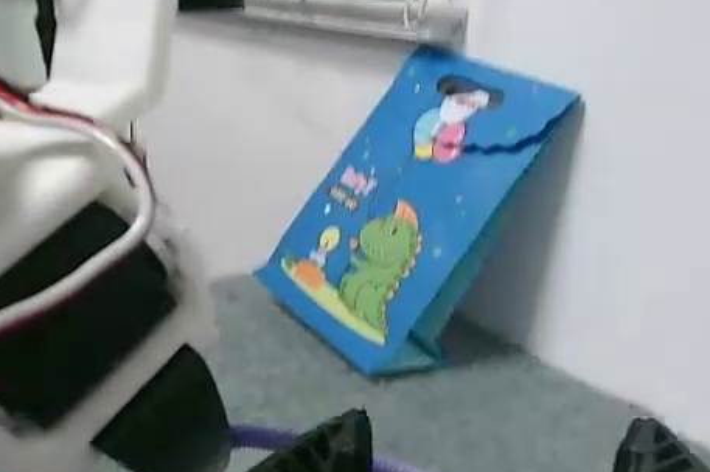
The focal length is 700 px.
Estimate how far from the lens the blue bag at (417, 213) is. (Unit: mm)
541

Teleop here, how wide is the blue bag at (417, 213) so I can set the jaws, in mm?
252

